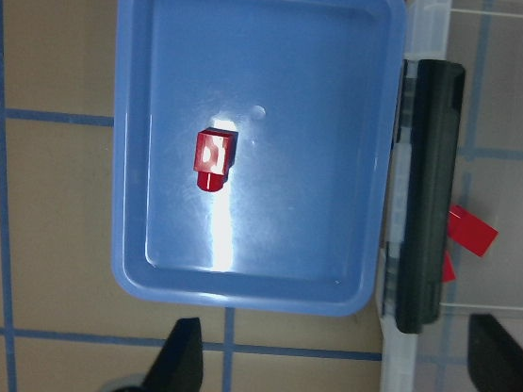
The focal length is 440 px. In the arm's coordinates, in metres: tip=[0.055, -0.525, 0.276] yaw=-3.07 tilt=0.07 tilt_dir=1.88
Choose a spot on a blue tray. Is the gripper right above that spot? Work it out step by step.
Blue tray: pixel (304, 63)
Where the gripper would land: (306, 177)
Gap right in the image: about -0.001 m
Gap up in the image: about 0.111 m
Image right, in the arm's axes = (cos(yaw), sin(yaw)) = (cos(-3.07), sin(-3.07)) = (-0.997, -0.072)
Image up, in the arm's axes = (-sin(yaw), cos(yaw)) = (0.072, -0.997)
Move = gap right * image right + gap up * image up = -0.001 * (-0.997, -0.072) + 0.111 * (0.072, -0.997) = (0.009, -0.111) m
Goal = tip + move = (0.055, -0.525) + (0.009, -0.111) = (0.064, -0.636) m
Distance to move = sqrt(0.009^2 + (-0.111)^2) = 0.111 m
Lined up (within 0.02 m)? 0.111 >= 0.02, so no
